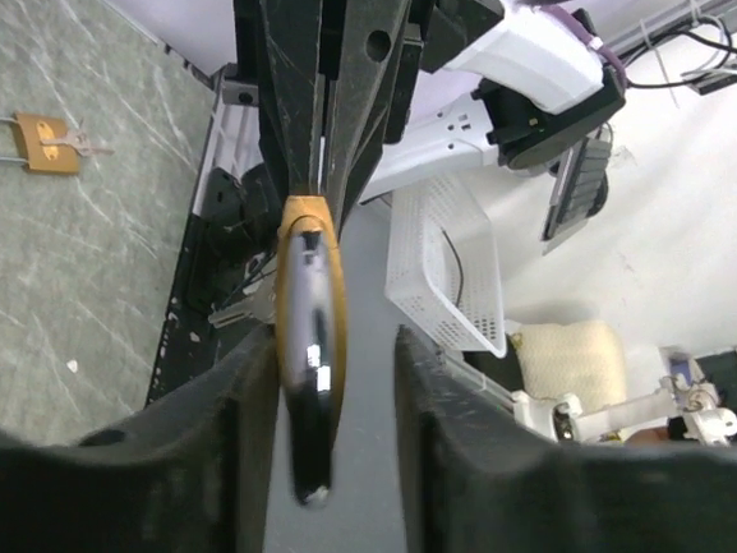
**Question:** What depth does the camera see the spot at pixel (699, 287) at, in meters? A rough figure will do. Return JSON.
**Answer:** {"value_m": 1.73}

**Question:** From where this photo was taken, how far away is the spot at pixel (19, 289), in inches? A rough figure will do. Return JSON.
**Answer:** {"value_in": 18}

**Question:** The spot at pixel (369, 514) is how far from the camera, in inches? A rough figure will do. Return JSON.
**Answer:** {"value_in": 28}

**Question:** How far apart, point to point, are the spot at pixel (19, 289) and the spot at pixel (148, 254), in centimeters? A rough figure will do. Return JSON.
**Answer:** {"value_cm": 13}

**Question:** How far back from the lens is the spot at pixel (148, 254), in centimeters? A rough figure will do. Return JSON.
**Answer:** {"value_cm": 57}

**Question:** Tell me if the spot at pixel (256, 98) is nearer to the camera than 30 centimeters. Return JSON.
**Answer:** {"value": true}

